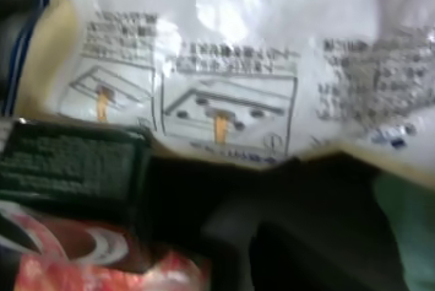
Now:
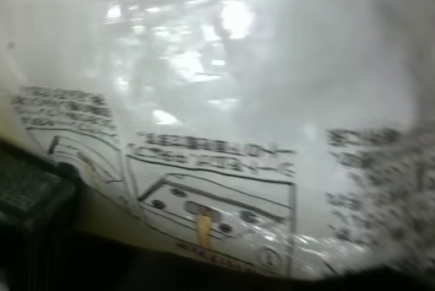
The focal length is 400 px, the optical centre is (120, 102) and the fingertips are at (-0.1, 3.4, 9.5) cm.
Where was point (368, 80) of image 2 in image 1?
[352, 5]
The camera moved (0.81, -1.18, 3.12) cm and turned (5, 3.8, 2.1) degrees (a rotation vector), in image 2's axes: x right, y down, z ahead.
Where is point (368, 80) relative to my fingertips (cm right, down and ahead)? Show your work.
Match in image 1: (352, 5)
Lens distortion: small
With the camera's turn undone = (352, 5) rotated by (-5, -3.8, -2.1) degrees = (311, 36)
Disparity in x = 311 - 368 = -57 px
Pixels from centre = 311 - 120 = 191 px
Depth = (focal length * move right - pixels from centre * move ahead) / disparity = (400 * 0.81 - 191 * 3.12) / (-57) = (324 - 595.92) / (-57) = -271.92 / (-57) = 4.8 cm
Right of the camera = (x - centre x) * depth / focal length = (368 - 120) * 4.8 / 400 = 3.0 cm
Down from the camera = (y - centre y) * depth / focal length = (80 - 102) * 4.8 / 400 = -0.3 cm
From the fingertips = (right, down, depth) - fingertips = (3.0, -0.3, 4.8) - (-0.1, 3.4, 9.5) = (3.1, -3.7, -4.7) cm
Between the fingers? no
